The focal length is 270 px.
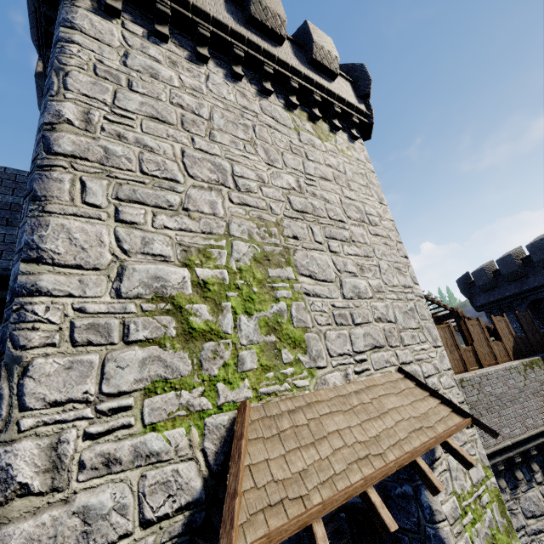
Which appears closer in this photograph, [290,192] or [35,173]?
[35,173]

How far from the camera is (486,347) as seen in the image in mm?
12664

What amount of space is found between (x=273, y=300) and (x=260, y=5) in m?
9.12

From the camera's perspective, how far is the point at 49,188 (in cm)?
389

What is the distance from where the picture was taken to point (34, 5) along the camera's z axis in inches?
280

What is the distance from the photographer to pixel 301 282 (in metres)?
5.85

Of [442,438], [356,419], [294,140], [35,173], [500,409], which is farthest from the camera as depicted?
[500,409]

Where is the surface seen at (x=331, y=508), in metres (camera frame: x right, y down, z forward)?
(0.73, 2.94, 3.38)

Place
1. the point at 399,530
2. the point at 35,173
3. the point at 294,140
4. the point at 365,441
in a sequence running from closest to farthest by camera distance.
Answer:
the point at 35,173 < the point at 365,441 < the point at 399,530 < the point at 294,140

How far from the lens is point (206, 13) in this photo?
7.12 meters

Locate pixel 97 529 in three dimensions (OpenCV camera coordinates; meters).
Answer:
(-1.81, 2.66, 2.81)

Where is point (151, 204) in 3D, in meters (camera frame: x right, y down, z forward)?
(-2.05, -1.15, 4.63)

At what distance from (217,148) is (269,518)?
642 cm

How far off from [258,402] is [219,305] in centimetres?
166

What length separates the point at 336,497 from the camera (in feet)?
11.4

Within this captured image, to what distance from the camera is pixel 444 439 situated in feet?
16.7

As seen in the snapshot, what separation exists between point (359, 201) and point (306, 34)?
654 cm

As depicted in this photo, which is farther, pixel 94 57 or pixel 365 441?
pixel 94 57

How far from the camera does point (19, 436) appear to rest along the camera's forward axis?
279cm

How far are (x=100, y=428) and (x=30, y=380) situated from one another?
93 centimetres

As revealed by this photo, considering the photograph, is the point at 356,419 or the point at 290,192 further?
the point at 290,192

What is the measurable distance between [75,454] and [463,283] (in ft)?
95.7

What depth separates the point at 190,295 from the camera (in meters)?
4.37
